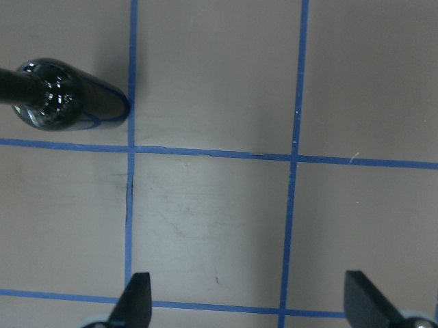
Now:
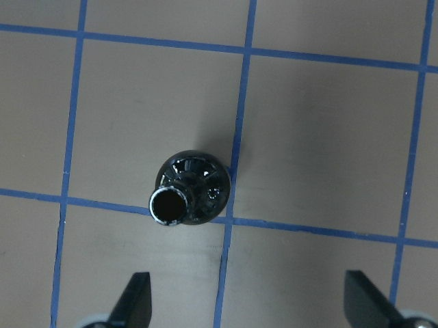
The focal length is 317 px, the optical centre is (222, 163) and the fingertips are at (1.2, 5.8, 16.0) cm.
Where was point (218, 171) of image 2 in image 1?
[75, 82]
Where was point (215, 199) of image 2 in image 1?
[69, 104]
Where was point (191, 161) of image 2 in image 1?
[43, 66]
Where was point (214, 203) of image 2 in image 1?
[68, 107]
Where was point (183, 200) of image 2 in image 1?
out of view
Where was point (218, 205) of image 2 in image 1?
[72, 109]
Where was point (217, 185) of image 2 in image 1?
[70, 92]
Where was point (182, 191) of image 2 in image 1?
out of view
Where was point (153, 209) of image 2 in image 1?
out of view
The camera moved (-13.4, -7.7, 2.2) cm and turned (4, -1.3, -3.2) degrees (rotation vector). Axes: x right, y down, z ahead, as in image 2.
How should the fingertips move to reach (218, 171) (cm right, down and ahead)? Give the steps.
Match in image 1: (75, 82)
Lens distortion: small
Corrected for the turn = (75, 82) rotated by (-4, 1.3, 3.2) degrees = (90, 98)
Shift in x = 90 - 218 = -128 px
Pixels from centre = 90 - 222 = -132 px
Depth = (focal length * move right - pixels from centre * move ahead) / shift = (317 * (-13.4) - (-132) * 2.2) / (-128) = (-4247.8 - (-290.4)) / (-128) = -3957.4 / (-128) = 30.9 cm
Right of the camera = (x - centre x) * depth / focal length = (218 - 222) * 30.9 / 317 = -0.4 cm
Down from the camera = (y - centre y) * depth / focal length = (171 - 163) * 30.9 / 317 = 0.8 cm
Offset = (right, down, depth) - fingertips = (-0.4, 0.8, 30.9) - (1.2, 5.8, 16.0) = (-1.6, -5.0, 14.9) cm
Would closing now pinch that exact spot? no
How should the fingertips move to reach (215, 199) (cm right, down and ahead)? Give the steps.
Match in image 1: (69, 104)
Lens distortion: small
Corrected for the turn = (69, 104) rotated by (-4, 1.3, 3.2) degrees = (82, 119)
Shift in x = 82 - 215 = -133 px
Pixels from centre = 82 - 222 = -140 px
Depth = (focal length * move right - pixels from centre * move ahead) / shift = (317 * (-13.4) - (-140) * 2.2) / (-133) = (-4247.8 - (-308)) / (-133) = -3939.8 / (-133) = 29.6 cm
Right of the camera = (x - centre x) * depth / focal length = (215 - 222) * 29.6 / 317 = -0.7 cm
Down from the camera = (y - centre y) * depth / focal length = (199 - 163) * 29.6 / 317 = 3.4 cm
Offset = (right, down, depth) - fingertips = (-0.7, 3.4, 29.6) - (1.2, 5.8, 16.0) = (-1.9, -2.4, 13.6) cm
Would closing now pinch that exact spot? no
